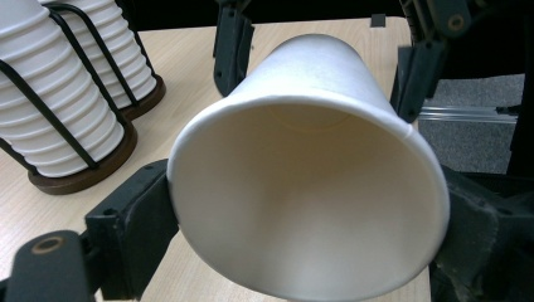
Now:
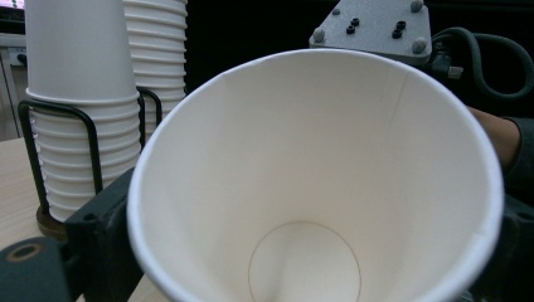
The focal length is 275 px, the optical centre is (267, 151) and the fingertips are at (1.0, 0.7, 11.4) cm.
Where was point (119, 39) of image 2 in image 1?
out of view
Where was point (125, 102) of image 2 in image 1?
[32, 25]
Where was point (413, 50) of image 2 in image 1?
out of view
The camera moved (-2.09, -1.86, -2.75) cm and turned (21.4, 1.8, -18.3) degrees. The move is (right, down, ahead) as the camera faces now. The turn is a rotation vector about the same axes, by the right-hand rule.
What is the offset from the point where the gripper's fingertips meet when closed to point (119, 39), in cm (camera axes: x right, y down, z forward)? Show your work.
In image 1: out of view, so can't triangulate
Depth ≈ 23.3 cm
Right of the camera ≈ -12.7 cm
Down from the camera ≈ -9.6 cm
From the fingertips = (right, down, depth) − fingertips = (-12.7, -9.6, 23.3) − (1.0, 0.7, 11.4) = (-13.7, -10.3, 11.9) cm
Is that point where the fingertips would close? no
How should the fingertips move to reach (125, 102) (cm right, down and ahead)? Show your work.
In image 1: (32, 25)
Lens distortion: small
Without the rotation = (32, 25) rotated by (-21.4, -1.8, 18.3) degrees = (80, 73)
Parallax in x = 80 − 125 = -45 px
Pixels from centre = 80 − 267 = -187 px
Depth = (focal length × move right − pixels from centre × move ahead) / parallax = (275 × (-2.09) − (-187) × (-2.75)) / (-45) = (-574.75 − 514.25) / (-45) = -1089 / (-45) = 24.2 cm
Right of the camera = (x − centre x) × depth / focal length = (125 − 267) × 24.2 / 275 = -12.5 cm
Down from the camera = (y − centre y) × depth / focal length = (102 − 151) × 24.2 / 275 = -4.3 cm
From the fingertips = (right, down, depth) − fingertips = (-12.5, -4.3, 24.2) − (1.0, 0.7, 11.4) = (-13.5, -5.0, 12.8) cm
Is that point where the fingertips would close? no
